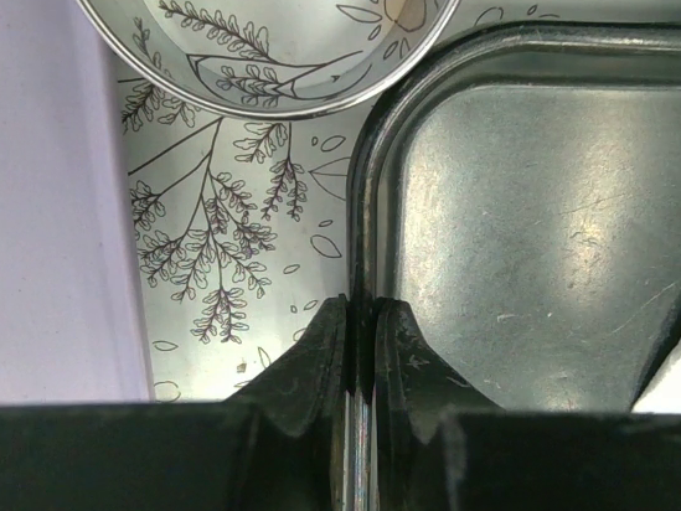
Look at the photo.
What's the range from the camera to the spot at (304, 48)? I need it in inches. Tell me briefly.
5.0 inches from the camera.
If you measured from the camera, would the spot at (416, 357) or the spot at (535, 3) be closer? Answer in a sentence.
The spot at (416, 357) is in front.
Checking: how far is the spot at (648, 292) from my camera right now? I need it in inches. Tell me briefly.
Approximately 6.4 inches.
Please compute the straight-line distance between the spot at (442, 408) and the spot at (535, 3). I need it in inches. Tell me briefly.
Somewhere around 4.2 inches.
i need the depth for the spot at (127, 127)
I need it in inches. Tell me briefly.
Roughly 5.1 inches.
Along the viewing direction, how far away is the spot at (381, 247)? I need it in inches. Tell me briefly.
Around 5.9 inches.
